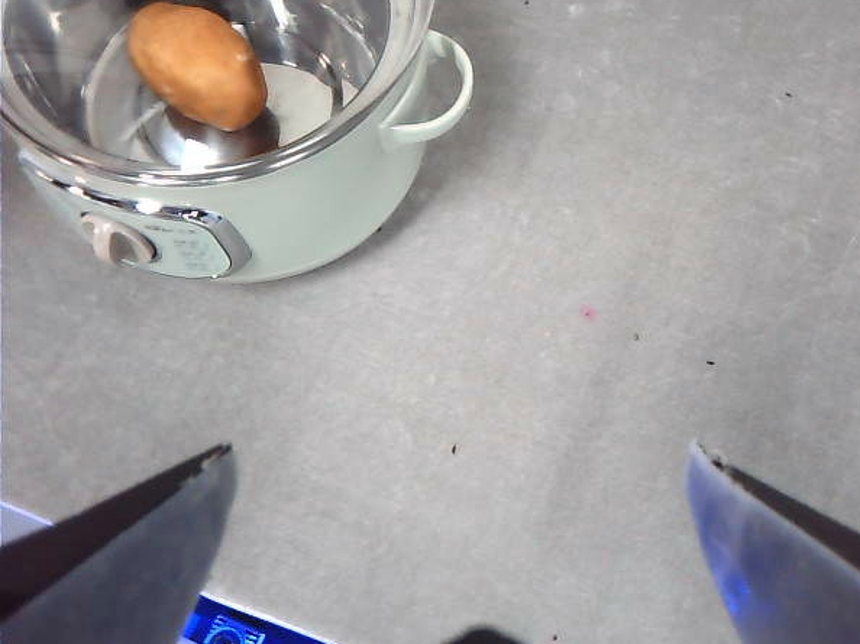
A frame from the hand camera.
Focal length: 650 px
[request] Suppose a robot drags the potato a little to the right. Relative to the image, is that away from the centre or toward the centre?
[1] away from the centre
[2] toward the centre
[reply] [2] toward the centre
[request] In photo terms, if a rope tied to the potato is pulled leftwards, does the potato move away from the centre or toward the centre?
[1] toward the centre
[2] away from the centre
[reply] [2] away from the centre
